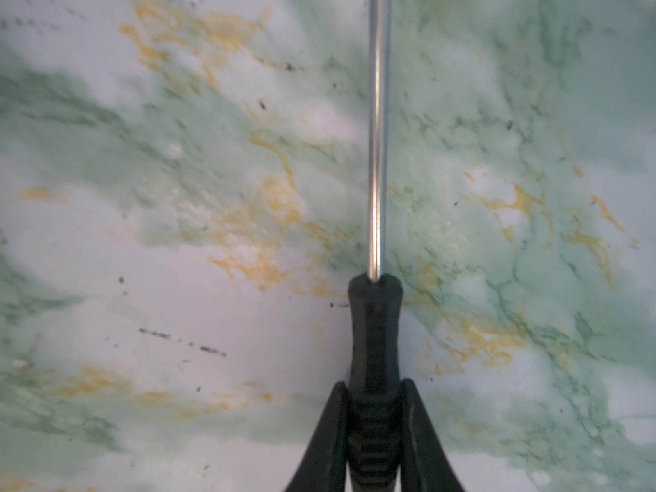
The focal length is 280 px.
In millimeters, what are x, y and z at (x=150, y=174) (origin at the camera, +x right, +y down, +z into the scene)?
(-49, -19, 83)

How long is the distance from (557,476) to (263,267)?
0.511ft

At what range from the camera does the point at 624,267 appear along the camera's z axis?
0.09 metres

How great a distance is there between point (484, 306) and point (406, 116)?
66 millimetres

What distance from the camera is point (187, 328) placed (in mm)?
98

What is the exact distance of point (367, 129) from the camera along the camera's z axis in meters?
0.08

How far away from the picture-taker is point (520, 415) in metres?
0.10

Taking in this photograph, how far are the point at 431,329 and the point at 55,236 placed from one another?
0.392 feet

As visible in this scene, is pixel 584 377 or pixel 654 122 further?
pixel 584 377

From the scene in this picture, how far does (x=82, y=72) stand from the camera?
77 millimetres

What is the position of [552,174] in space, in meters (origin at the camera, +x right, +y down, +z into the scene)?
(0.070, -0.021, 0.077)

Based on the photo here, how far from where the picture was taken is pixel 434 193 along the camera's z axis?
81mm

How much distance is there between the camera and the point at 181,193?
0.09m

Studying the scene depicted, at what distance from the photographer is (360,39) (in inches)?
2.78

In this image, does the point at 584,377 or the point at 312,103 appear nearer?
the point at 312,103

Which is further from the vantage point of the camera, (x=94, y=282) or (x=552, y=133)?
(x=94, y=282)

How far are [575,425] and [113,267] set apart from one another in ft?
0.60
